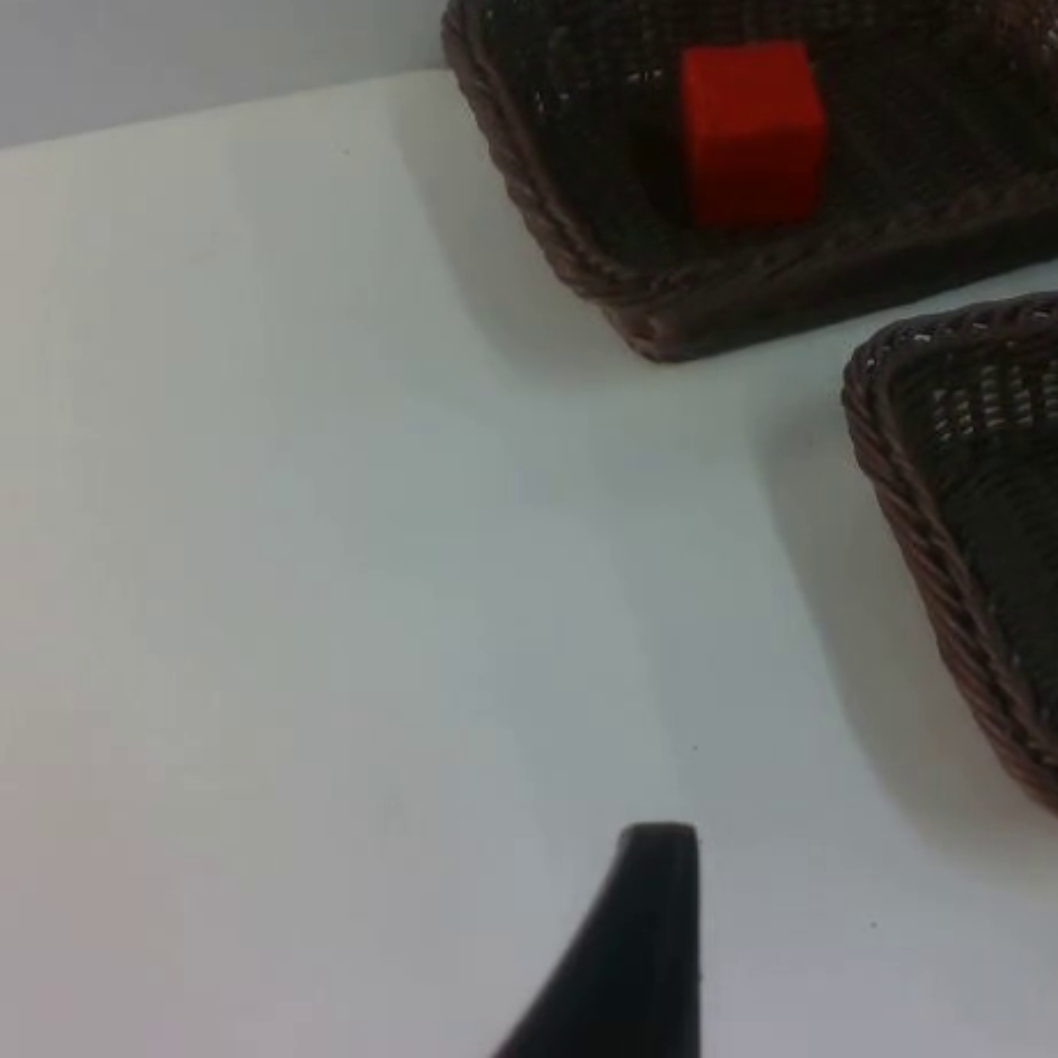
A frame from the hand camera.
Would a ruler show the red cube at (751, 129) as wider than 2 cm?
Yes
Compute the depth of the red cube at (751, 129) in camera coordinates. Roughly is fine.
Looks like 53 cm.
